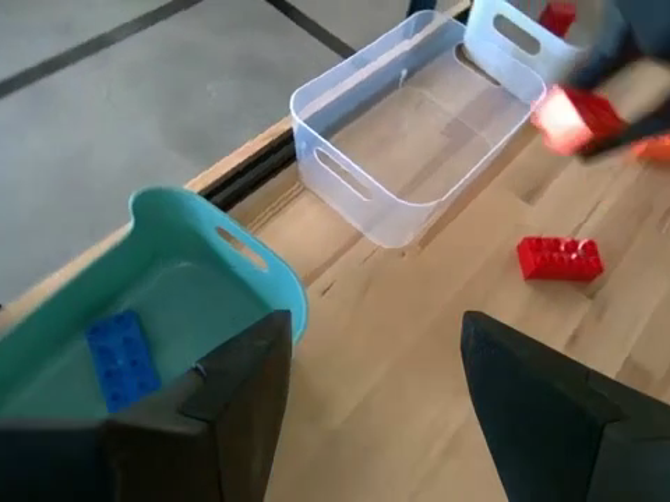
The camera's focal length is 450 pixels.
Q1. How wide does the red block at pixel column 556, row 258 measure? Reply in plain English.
A1. The true width of the red block at pixel column 556, row 258 is 3.4 centimetres.

Q2. which is nearer, the red block at pixel column 556, row 258 or the blue block at pixel column 115, row 336
Reply in plain English.
A2. Measured from the camera, the closer of the red block at pixel column 556, row 258 and the blue block at pixel column 115, row 336 is the blue block.

Q3. Length of the red block at pixel column 556, row 258? Reply in plain English.
A3. The maximum extent of the red block at pixel column 556, row 258 is roughly 6.8 centimetres.

